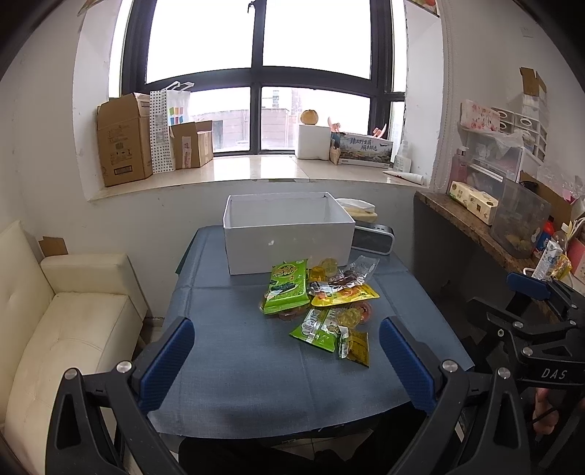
Input: Guess how far the point at (376, 169) is from the lens. I need it in mm. Just the number.
Output: 983
Input: Checking: how far is the point at (207, 217) from my camera right now (mm)? Just the number.
Output: 748
Input: hey which is further back, the point at (427, 164) or the point at (415, 285)
Output: point at (427, 164)
Input: ok so the point at (254, 138) and the point at (117, 144), which one is further away from the camera in this shot
Output: point at (254, 138)
Input: Give me the depth of the point at (195, 73). I need it in mm. Just the number.
Output: 842
Input: how far away is the point at (376, 169) from the point at (117, 144)
I need it in mm. Just the number.
Output: 1190
